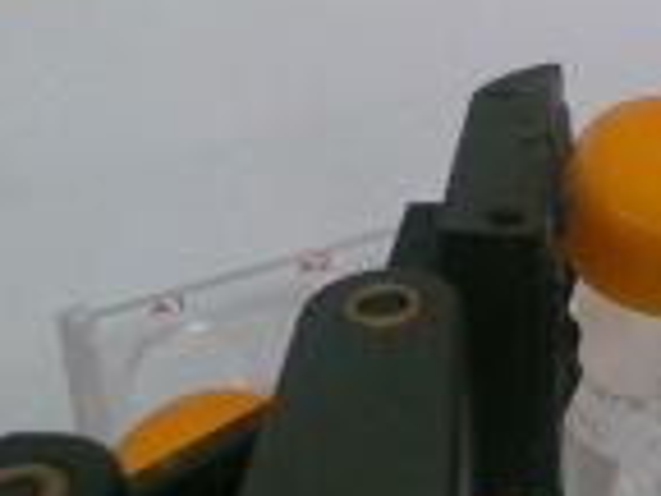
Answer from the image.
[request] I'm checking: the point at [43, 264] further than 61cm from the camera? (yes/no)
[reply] No.
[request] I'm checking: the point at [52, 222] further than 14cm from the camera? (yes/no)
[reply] Yes.
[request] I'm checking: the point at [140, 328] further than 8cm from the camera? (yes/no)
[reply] Yes.
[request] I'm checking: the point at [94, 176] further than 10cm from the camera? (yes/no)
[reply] Yes.
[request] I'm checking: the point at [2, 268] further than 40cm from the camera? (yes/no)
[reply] No.
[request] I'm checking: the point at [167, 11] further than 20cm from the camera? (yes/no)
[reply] Yes.
